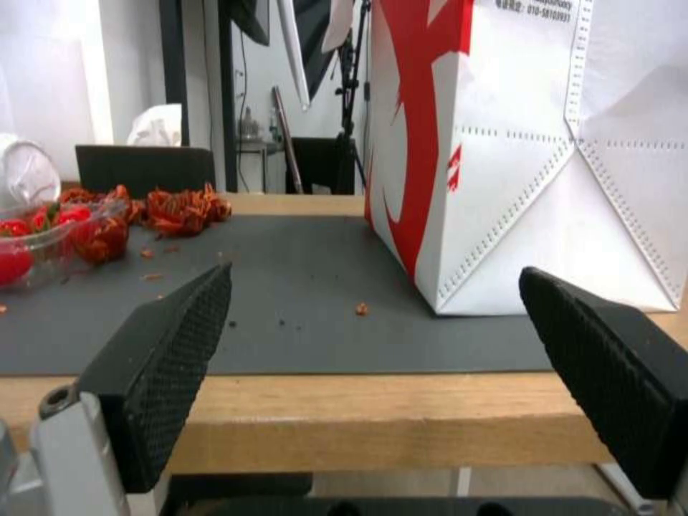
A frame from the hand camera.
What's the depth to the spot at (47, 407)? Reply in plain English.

From where the picture was taken, the spot at (47, 407) is about 6.7 centimeters away.

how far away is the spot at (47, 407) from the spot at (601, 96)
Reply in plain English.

The vector from the spot at (601, 96) to the spot at (47, 407) has a length of 28.8 centimeters.

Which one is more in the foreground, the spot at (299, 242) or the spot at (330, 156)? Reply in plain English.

Between the spot at (299, 242) and the spot at (330, 156), the one that comes first in depth is the spot at (299, 242).

